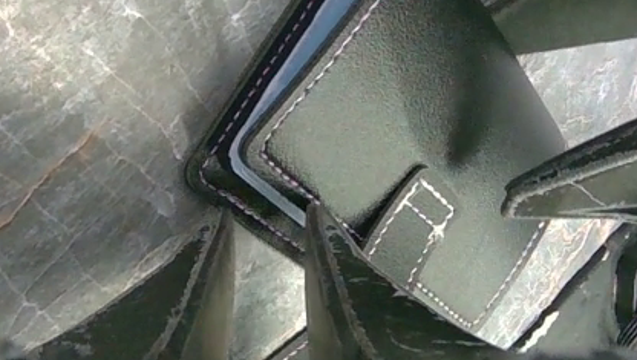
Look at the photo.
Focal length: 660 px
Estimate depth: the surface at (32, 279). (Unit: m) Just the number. 0.124
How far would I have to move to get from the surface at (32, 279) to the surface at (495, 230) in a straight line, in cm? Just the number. 12.4
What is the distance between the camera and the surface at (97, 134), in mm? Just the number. 124
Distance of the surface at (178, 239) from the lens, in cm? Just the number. 14.5
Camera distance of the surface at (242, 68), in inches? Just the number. 5.6
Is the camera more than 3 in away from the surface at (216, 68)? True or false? true
